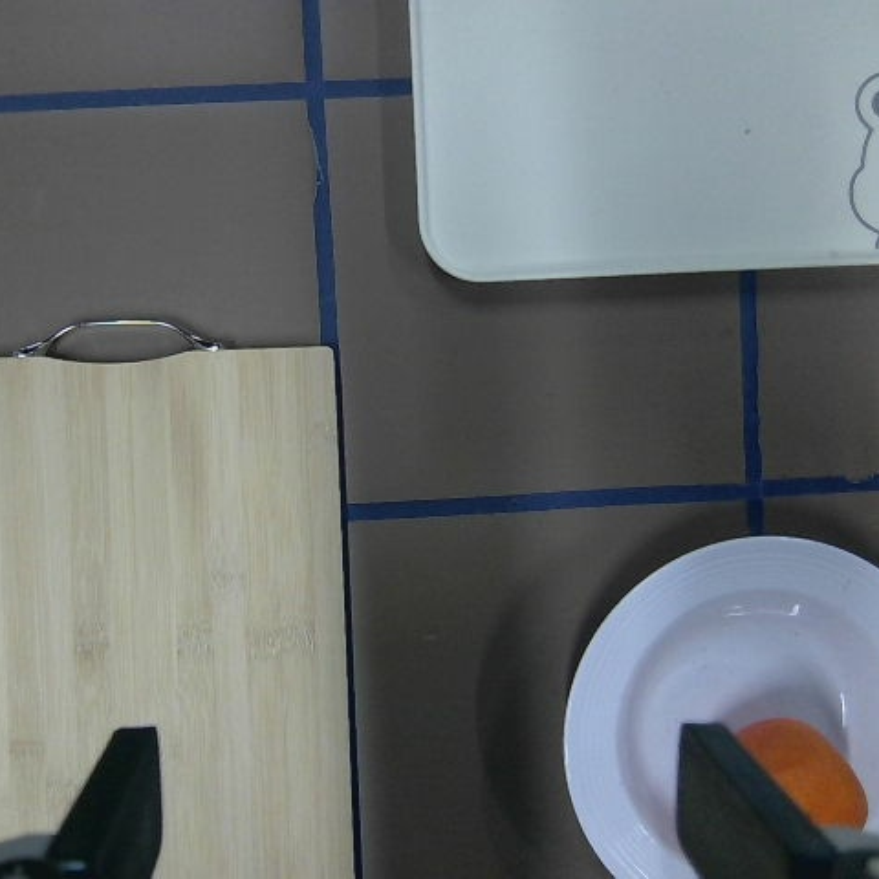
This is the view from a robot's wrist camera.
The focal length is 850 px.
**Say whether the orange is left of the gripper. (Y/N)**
N

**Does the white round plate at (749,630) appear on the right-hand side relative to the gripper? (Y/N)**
Y

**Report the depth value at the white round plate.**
about 0.482 meters

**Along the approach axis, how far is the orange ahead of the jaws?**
about 0.276 meters

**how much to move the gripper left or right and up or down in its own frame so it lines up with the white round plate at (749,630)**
0.214 meters right, then 0.085 meters down

